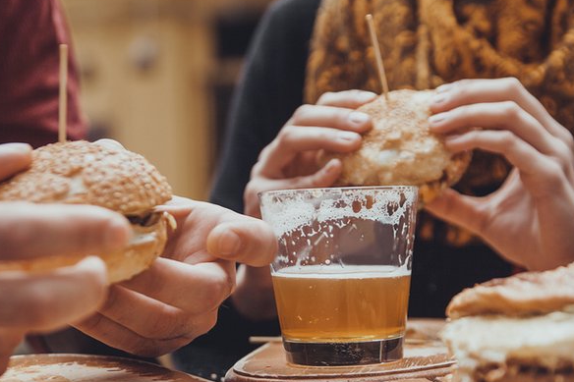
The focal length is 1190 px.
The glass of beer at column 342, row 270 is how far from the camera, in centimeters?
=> 64.0 cm or so.
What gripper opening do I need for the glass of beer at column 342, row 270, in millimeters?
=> Around 75 mm, I'd say.
